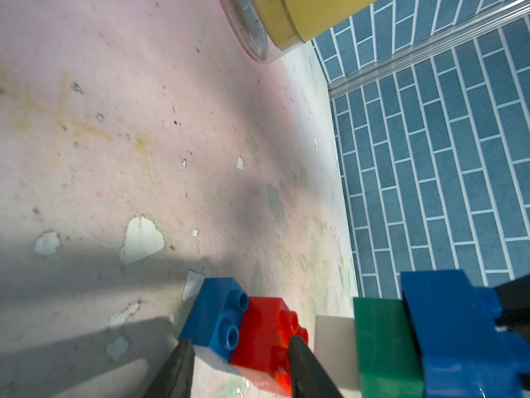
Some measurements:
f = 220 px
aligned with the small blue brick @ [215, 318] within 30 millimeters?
yes

